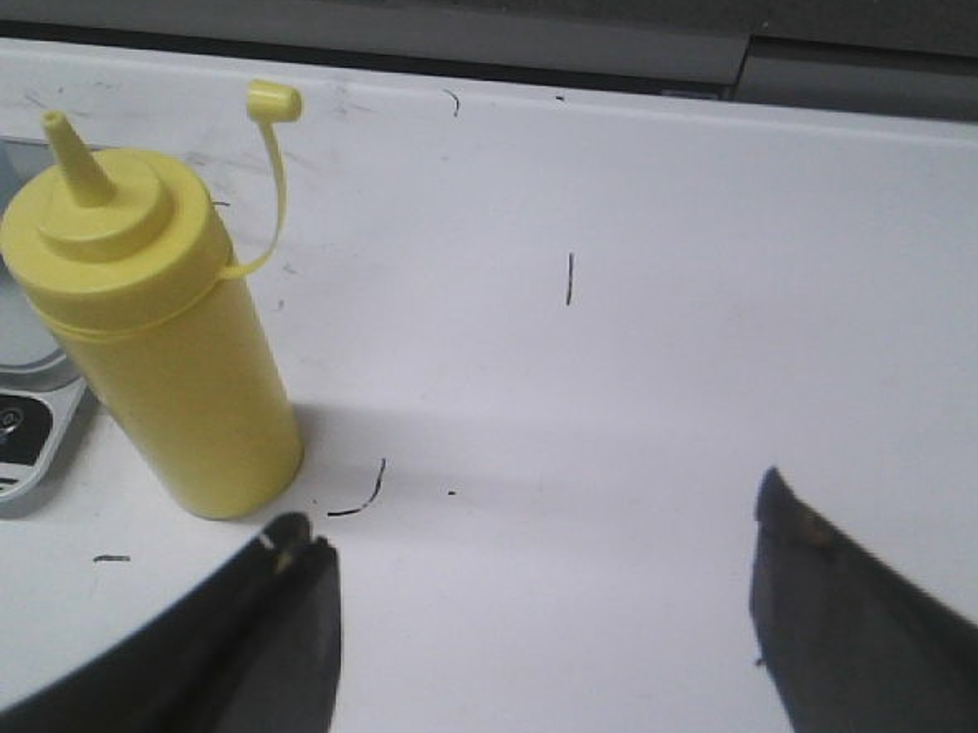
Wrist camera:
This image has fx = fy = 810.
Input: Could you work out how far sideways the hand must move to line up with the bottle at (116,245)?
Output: Approximately 117 mm left.
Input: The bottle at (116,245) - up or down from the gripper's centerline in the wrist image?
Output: Needs to go up.
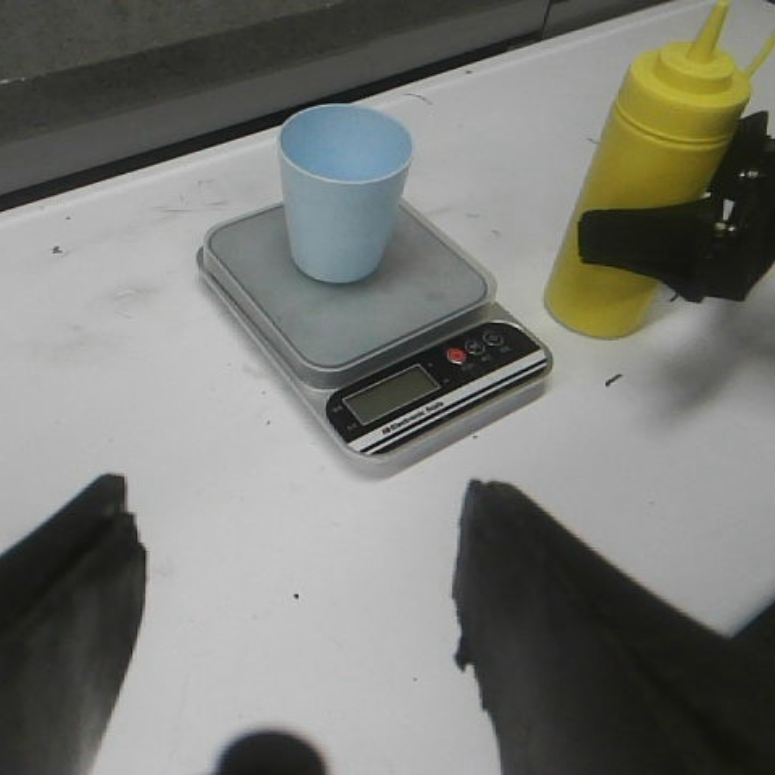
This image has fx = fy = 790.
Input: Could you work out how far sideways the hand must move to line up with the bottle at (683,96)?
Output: Approximately 190 mm right.
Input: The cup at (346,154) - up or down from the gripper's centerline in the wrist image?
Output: Needs to go up.
